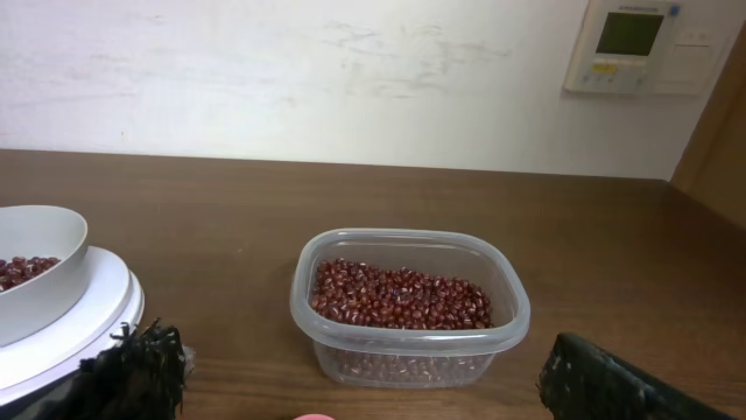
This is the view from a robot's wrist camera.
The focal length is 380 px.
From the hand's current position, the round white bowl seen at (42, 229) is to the left.
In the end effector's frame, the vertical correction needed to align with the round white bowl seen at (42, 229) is 67mm down.
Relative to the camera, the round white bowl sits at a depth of 298mm.
